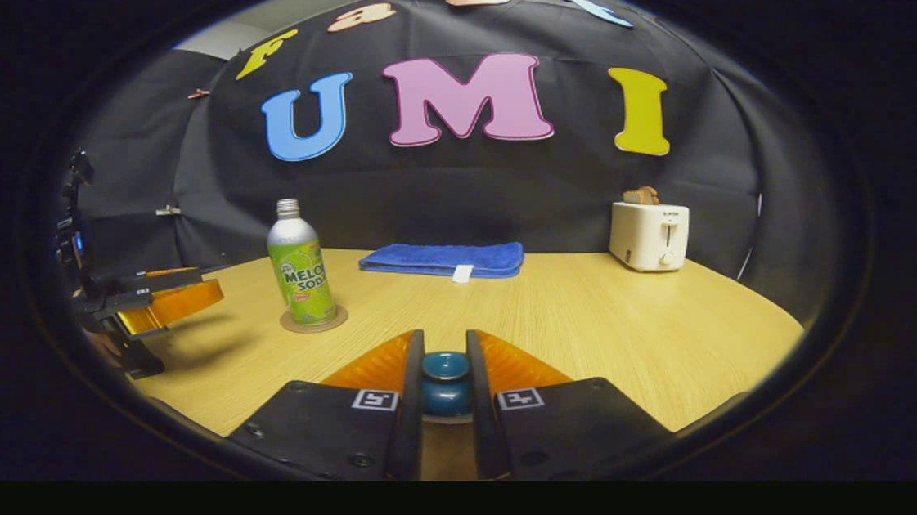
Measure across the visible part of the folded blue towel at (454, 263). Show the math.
Actual size ~ 35.3 cm
Opposite edges: (358, 265), (523, 262)
Size in the image = sqrt((523 - 358)**2 + (265 - 262)**2) = 165 px
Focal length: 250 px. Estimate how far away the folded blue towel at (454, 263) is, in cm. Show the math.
Depth = focal length * actual size / size in the image = 250 * 35.3 / 165 = 53.5 cm
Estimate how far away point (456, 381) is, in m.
0.10
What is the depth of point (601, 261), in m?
0.48
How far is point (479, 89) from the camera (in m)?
0.43
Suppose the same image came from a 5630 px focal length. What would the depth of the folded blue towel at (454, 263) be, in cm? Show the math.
Depth = focal length * actual size / size in the image = 5630 * 35.3 / 165 = 1204.5 cm
